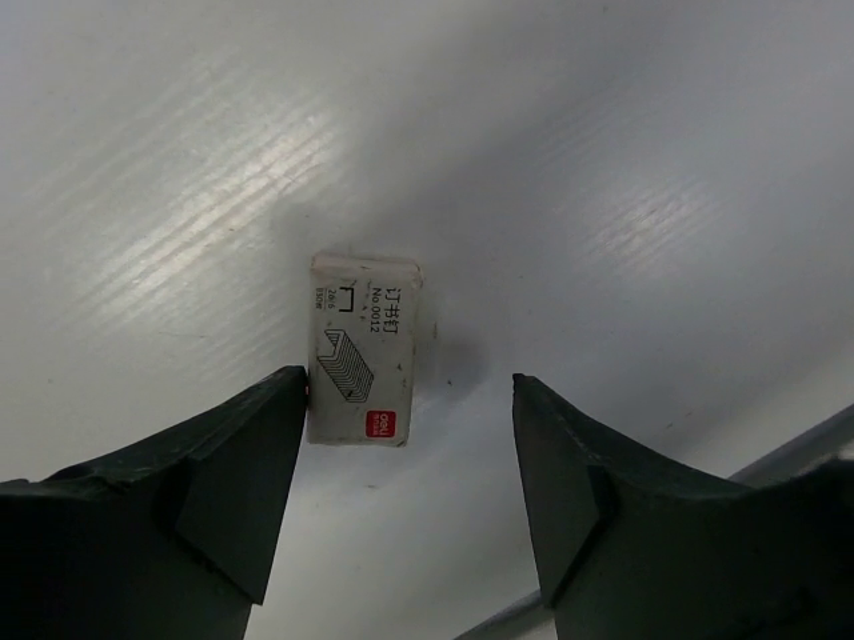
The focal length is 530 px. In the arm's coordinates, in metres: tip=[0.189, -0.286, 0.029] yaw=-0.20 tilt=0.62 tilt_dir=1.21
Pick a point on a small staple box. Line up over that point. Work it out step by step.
Small staple box: at (363, 350)
Going straight down, the gripper lands at: (405, 383)
Gap right in the image: about -0.011 m
Gap up in the image: about 0.011 m
Image right, in the arm's axes = (cos(yaw), sin(yaw)) = (cos(-0.20), sin(-0.20)) = (0.980, -0.199)
Image up, in the arm's axes = (-sin(yaw), cos(yaw)) = (0.199, 0.980)
Move = gap right * image right + gap up * image up = -0.011 * (0.980, -0.199) + 0.011 * (0.199, 0.980) = (-0.009, 0.013) m
Goal = tip + move = (0.189, -0.286) + (-0.009, 0.013) = (0.180, -0.273) m
Length of the move = sqrt((-0.009)^2 + 0.013^2) = 0.016 m
Lined up to begin with (within 0.02 m)? 0.016 < 0.02, so yes
